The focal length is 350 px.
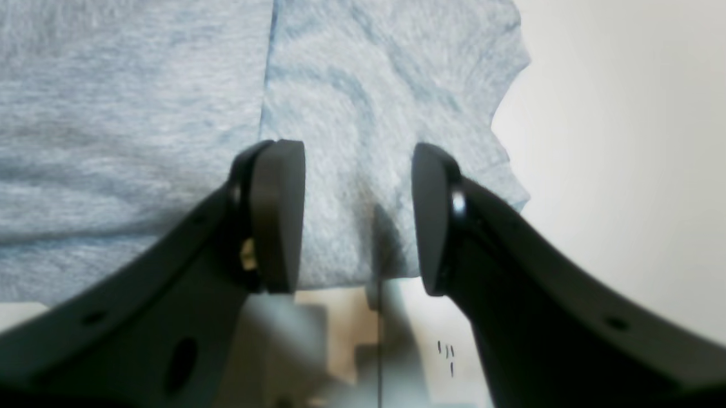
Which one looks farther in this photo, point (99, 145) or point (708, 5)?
point (708, 5)

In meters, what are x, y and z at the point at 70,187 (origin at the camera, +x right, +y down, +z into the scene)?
(-0.110, -0.006, 0.129)

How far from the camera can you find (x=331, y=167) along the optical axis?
6.57 inches

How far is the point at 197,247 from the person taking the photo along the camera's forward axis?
0.238ft

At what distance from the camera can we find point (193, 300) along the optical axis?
2.78 inches

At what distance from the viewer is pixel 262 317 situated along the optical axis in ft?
0.536

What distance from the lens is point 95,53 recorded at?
0.142m

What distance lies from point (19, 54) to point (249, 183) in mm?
156

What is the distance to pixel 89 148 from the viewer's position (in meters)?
0.134

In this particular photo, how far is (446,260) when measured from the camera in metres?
0.090

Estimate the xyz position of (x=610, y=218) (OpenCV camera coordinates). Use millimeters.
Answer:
(137, 8, 197)

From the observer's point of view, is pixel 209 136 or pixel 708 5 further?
pixel 708 5

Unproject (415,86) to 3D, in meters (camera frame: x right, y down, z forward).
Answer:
(0.026, -0.058, 0.174)

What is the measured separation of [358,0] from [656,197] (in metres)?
0.198

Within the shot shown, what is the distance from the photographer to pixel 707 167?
0.693ft

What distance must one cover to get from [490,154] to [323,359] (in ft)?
0.401

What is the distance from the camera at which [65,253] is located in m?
0.145

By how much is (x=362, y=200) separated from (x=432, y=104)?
58 mm

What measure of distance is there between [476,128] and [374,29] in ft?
0.234
